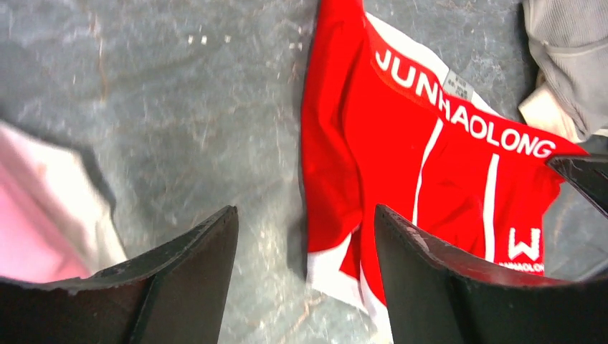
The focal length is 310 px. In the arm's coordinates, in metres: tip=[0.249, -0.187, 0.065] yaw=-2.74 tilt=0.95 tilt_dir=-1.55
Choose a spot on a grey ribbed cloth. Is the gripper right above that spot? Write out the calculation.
Grey ribbed cloth: at (566, 23)
Going straight down, the gripper lands at: (266, 200)
Error right in the image ~ 0.290 m
Error up in the image ~ 0.155 m
Image right, in the arm's axes = (cos(yaw), sin(yaw)) = (cos(-2.74), sin(-2.74)) = (-0.920, -0.391)
Image up, in the arm's axes = (-sin(yaw), cos(yaw)) = (0.391, -0.920)
Move = error right * image right + error up * image up = 0.290 * (-0.920, -0.391) + 0.155 * (0.391, -0.920) = (-0.206, -0.256) m
Target = tip + move = (0.249, -0.187) + (-0.206, -0.256) = (0.043, -0.443) m
Length of the move = sqrt((-0.206)**2 + (-0.256)**2) = 0.329 m
Lined up (within 0.02 m)? 0.329 >= 0.02, so no
